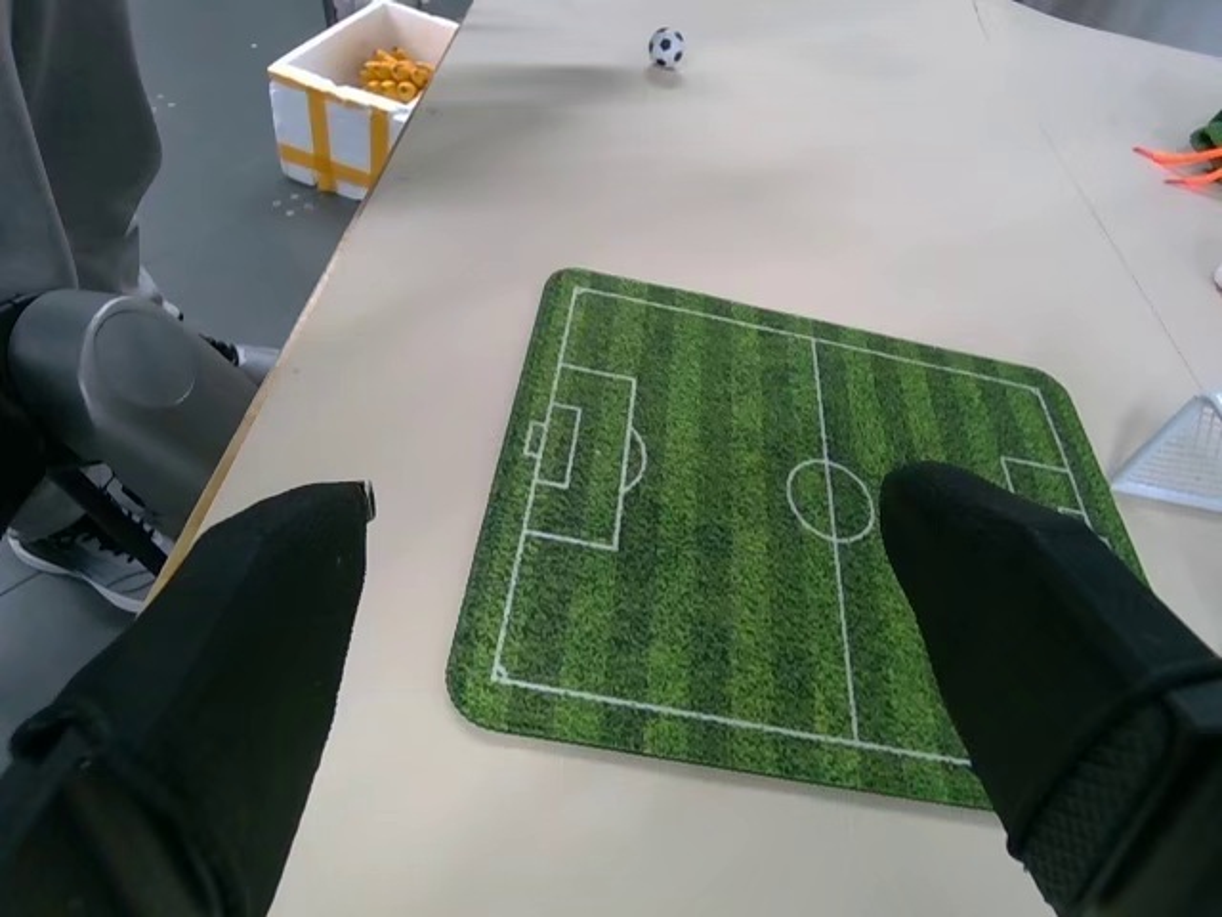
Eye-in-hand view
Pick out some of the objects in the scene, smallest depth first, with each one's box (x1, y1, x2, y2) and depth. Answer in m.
- green soccer field mat: [447, 271, 1138, 806]; 0.238 m
- white toy goal: [1113, 392, 1222, 512]; 0.292 m
- small soccer ball: [649, 29, 685, 69]; 0.456 m
- black sneaker: [8, 516, 157, 613]; 0.902 m
- white foam box: [267, 2, 458, 201]; 1.443 m

